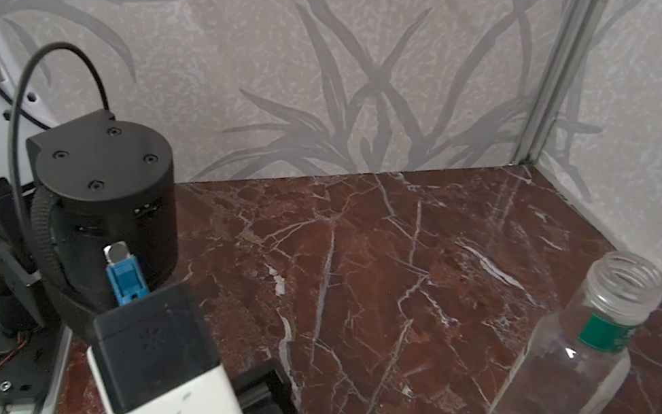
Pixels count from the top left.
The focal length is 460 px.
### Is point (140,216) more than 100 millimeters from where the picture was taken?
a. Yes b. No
a

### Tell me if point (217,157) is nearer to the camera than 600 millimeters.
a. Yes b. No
b

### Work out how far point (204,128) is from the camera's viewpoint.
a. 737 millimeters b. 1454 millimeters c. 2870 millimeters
a

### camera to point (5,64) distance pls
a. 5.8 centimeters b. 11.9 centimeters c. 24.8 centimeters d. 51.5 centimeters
c

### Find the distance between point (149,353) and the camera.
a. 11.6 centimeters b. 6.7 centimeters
a

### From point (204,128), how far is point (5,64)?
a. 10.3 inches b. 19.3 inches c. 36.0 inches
b

